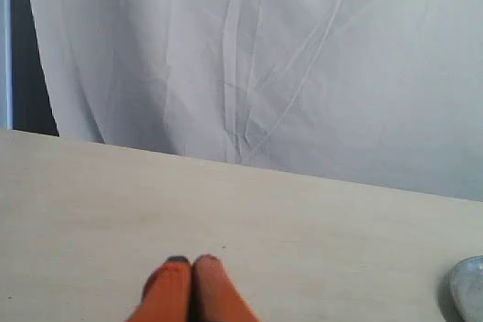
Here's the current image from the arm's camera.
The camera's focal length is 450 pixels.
How far laterally do the gripper fingers have to travel to be aligned with the shiny steel plate at column 469, row 291?
A. right by 0.27 m B. left by 0.27 m
A
how far ahead along the gripper direction is the shiny steel plate at column 469, row 291
A. 0.16 m B. 0.09 m C. 0.27 m D. 0.06 m
C
